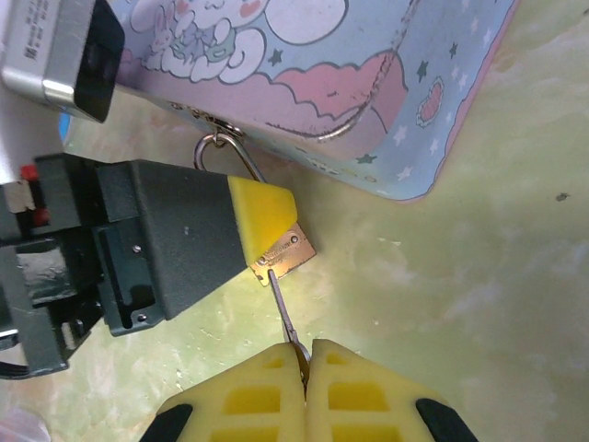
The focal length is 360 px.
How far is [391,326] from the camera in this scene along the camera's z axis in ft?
0.482

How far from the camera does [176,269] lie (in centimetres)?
13.0

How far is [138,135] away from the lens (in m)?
0.290

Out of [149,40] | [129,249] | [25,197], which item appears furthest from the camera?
[149,40]

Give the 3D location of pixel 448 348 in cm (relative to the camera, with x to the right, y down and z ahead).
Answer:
(5.7, 4.8, 13.4)

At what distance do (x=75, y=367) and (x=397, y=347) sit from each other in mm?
248

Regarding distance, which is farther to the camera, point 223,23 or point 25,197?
point 223,23

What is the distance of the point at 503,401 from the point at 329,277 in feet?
0.263

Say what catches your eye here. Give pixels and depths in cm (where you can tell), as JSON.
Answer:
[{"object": "tiny brass padlock", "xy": [287, 252], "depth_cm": 16.7}, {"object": "pastel cartoon tin", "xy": [313, 83], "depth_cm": 10.0}, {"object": "thin dark key", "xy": [283, 311]}]

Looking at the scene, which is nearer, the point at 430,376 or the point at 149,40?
the point at 430,376

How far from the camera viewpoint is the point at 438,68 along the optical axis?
4.34 inches

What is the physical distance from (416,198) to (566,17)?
0.088m

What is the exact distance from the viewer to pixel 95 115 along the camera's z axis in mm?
150

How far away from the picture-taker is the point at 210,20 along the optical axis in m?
0.136

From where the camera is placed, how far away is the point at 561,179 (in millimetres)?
126

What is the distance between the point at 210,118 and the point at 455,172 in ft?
0.334

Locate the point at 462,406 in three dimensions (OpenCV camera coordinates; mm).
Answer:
(59, 66, 127)

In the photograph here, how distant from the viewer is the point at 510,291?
5.00 inches
